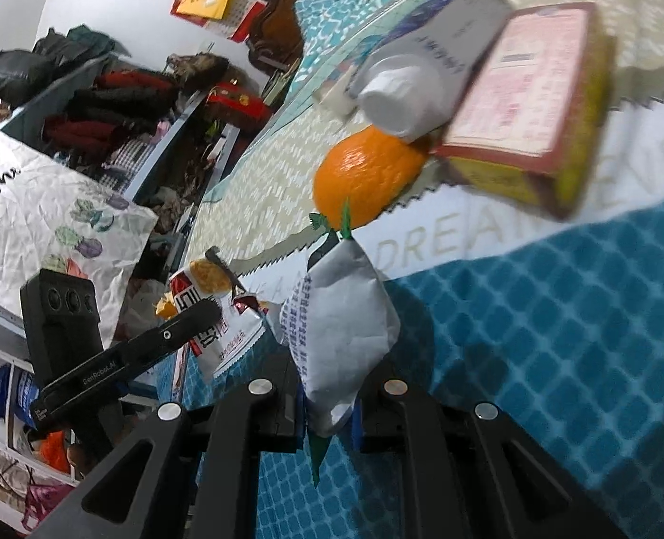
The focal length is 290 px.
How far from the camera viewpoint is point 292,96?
1.696 feet

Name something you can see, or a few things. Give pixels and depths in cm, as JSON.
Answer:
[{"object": "green wrapper", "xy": [339, 318], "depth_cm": 7.9}]

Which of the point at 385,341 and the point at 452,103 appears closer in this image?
the point at 385,341

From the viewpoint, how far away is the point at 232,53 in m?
1.654

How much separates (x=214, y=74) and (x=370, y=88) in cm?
216.4

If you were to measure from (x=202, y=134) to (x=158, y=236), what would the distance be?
0.924m

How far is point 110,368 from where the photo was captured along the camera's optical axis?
10.9 cm

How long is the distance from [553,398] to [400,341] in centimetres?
6.9

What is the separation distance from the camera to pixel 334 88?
24.6 cm

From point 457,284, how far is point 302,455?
11.8 cm

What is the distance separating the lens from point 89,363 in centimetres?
10.0

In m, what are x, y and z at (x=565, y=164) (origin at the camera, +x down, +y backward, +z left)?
(-0.031, -0.064, -0.071)

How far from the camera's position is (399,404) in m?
0.070

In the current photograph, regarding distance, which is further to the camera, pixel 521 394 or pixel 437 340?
pixel 437 340

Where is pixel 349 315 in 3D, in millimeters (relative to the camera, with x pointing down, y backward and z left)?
(12, -79, -5)

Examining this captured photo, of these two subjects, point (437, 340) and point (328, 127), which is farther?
point (328, 127)

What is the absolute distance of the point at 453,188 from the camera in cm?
12.6

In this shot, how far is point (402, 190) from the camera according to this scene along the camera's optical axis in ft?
0.517
